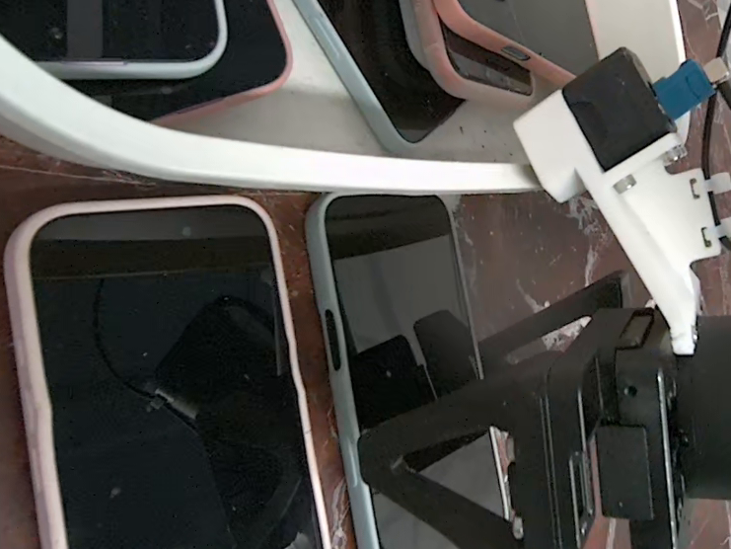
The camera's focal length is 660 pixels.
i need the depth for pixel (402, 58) Pixel (402, 58) appears at a camera distance of 0.299 meters.
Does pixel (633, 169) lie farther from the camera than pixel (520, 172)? Nope.
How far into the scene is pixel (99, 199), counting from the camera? The depth of pixel (99, 199) is 0.222 meters.
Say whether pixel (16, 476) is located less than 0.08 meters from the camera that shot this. Nope.
